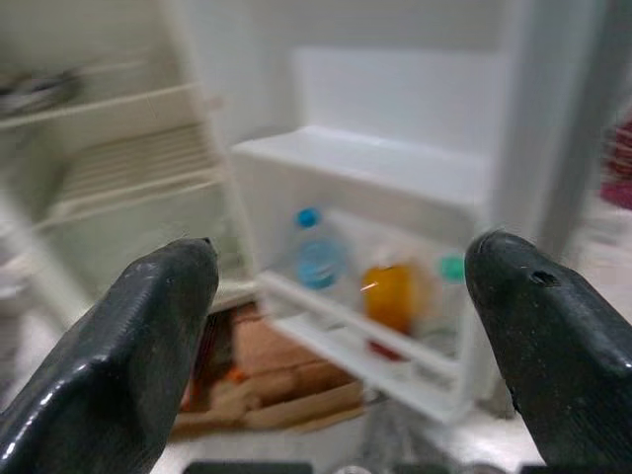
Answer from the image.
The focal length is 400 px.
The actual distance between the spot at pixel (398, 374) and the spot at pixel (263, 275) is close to 9.6 in.
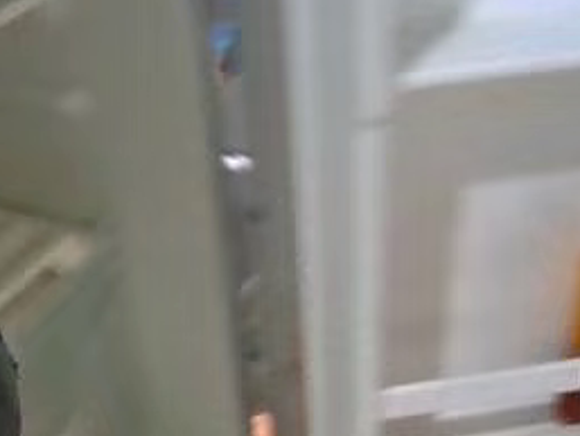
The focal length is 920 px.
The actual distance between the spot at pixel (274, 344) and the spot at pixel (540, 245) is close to 8.1 in.
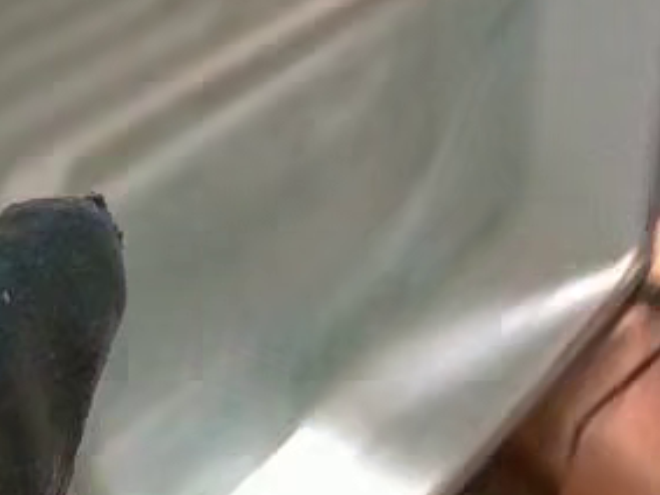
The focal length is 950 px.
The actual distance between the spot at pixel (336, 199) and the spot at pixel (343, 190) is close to 0.2 in.
